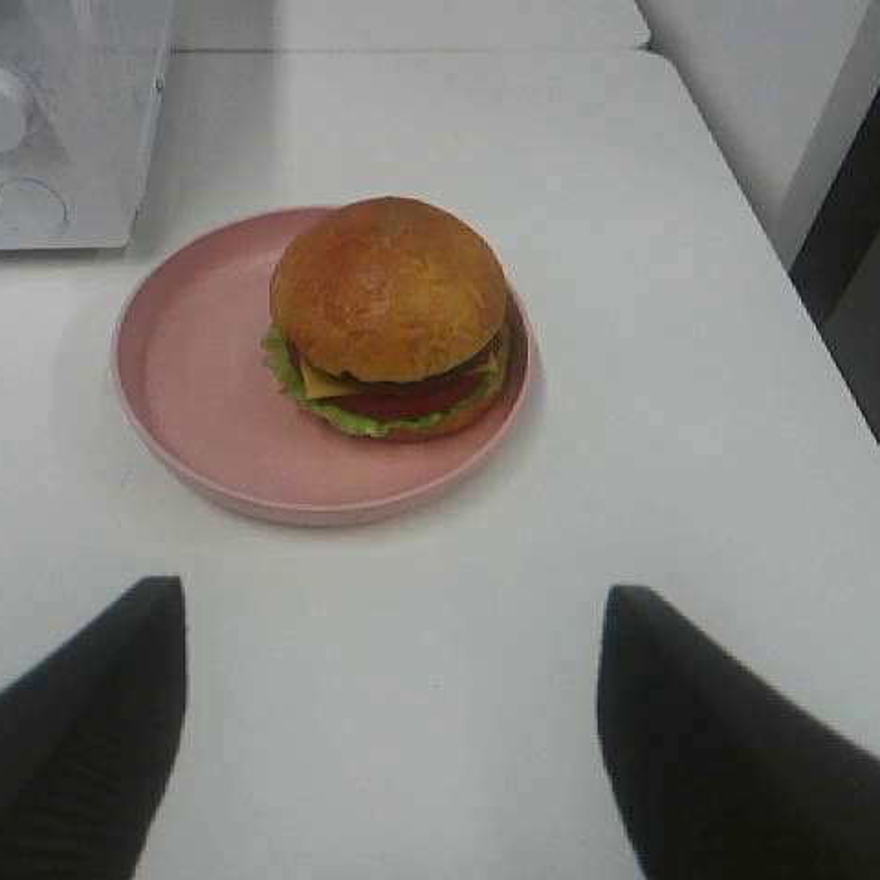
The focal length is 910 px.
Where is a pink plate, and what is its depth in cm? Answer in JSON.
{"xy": [206, 404], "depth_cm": 45.0}
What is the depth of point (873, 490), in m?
0.425
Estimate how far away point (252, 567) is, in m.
0.396
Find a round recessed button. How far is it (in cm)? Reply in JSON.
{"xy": [26, 202], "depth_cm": 47.7}
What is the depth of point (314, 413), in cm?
42.3
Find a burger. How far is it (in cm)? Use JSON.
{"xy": [385, 340], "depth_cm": 38.8}
